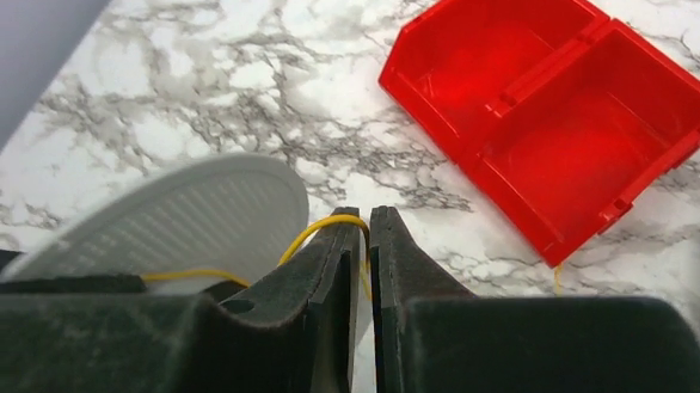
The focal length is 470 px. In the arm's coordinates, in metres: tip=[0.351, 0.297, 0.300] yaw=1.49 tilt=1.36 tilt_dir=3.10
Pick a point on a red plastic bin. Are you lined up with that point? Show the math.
Red plastic bin: at (558, 110)
Spot straight below the gripper: (434, 333)
Gap right in the picture ≈ 0.133 m
Gap up in the picture ≈ 0.198 m
Picture right, in the arm's axes = (cos(yaw), sin(yaw)) = (cos(1.49), sin(1.49)) = (0.081, 0.997)
Picture up, in the arm's axes = (-sin(yaw), cos(yaw)) = (-0.997, 0.081)
Move = gap right × picture right + gap up × picture up = 0.133 × (0.081, 0.997) + 0.198 × (-0.997, 0.081) = (-0.187, 0.149) m
Goal = tip + move = (0.351, 0.297) + (-0.187, 0.149) = (0.164, 0.446) m
Length of the move = √((-0.187)² + 0.149²) = 0.239 m
Lined up (within 0.02 m)? 0.239 ≥ 0.02, so no
